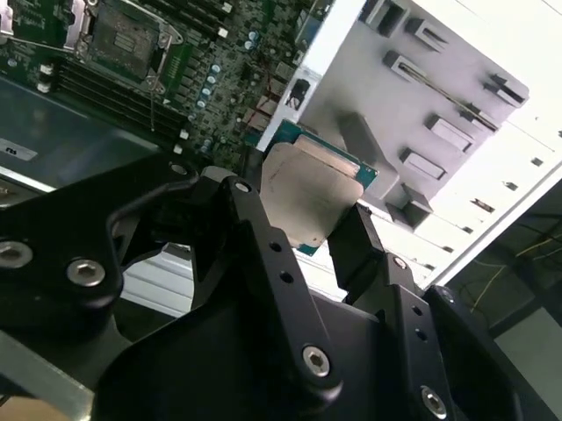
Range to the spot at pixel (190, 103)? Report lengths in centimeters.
That's 37.9 cm.
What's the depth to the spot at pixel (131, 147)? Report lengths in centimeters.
It's 38.5 cm away.
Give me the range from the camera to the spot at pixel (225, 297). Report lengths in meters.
0.079 m.
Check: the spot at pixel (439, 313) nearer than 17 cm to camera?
yes
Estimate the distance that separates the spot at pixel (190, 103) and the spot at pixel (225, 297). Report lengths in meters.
Looks like 0.340 m.
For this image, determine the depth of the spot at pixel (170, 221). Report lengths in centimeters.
The depth is 10.5 cm.
